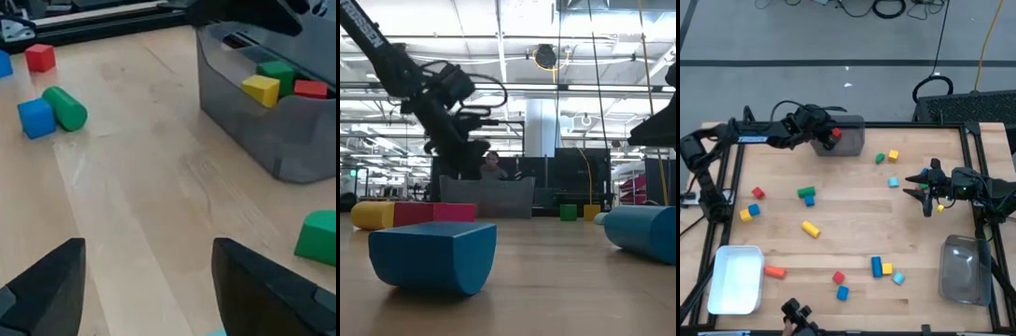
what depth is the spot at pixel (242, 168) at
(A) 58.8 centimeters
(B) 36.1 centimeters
B
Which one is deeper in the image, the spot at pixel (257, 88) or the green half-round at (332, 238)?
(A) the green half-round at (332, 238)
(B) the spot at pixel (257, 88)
B
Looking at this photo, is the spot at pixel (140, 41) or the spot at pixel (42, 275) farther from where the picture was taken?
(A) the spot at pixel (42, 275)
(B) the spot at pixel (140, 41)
B
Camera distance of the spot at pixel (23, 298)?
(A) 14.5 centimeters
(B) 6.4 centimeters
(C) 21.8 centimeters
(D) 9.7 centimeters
B
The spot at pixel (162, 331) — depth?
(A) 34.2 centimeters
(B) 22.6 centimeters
B
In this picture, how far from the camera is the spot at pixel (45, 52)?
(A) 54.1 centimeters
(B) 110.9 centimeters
A
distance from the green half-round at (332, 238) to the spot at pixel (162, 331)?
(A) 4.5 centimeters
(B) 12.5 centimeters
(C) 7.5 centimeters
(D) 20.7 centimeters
B
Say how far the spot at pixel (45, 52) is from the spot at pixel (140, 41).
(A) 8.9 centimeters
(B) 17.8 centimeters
B
